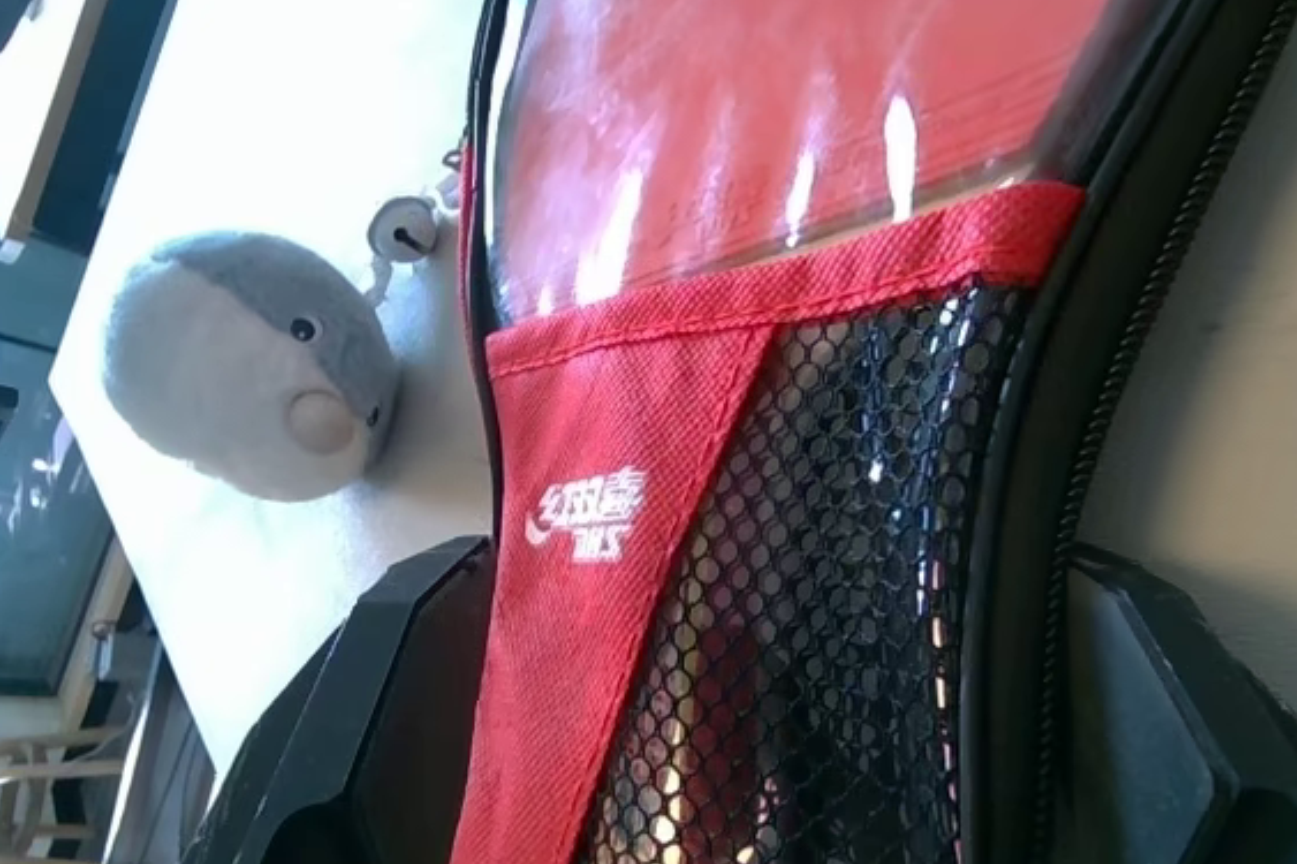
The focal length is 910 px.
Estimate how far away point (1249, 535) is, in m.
0.10
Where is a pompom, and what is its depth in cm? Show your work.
Position in the image: (245, 367)
Opposite edges: (203, 470), (308, 247)
Size in pixels = √((308 − 203)² + (470 − 247)²) = 246 px
Actual size ≈ 6.8 cm
Depth = focal length × actual size ÷ size in pixels = 910 × 6.8 ÷ 246 = 25.2 cm
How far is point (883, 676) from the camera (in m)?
0.11
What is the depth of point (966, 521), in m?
0.11
